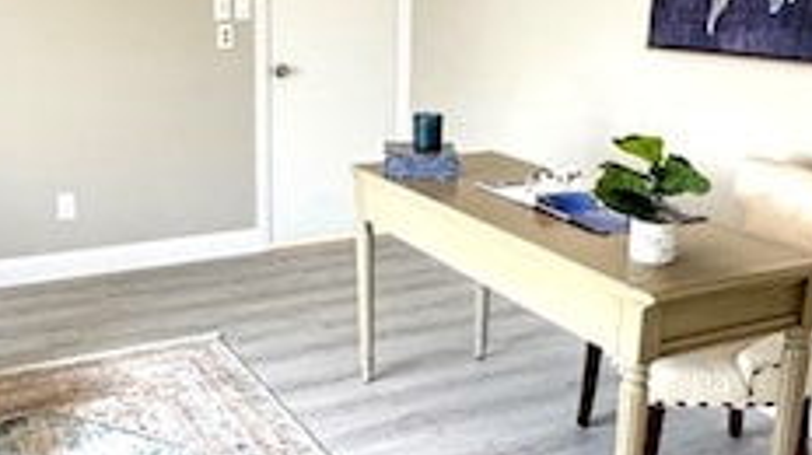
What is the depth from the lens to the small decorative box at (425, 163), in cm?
285.4
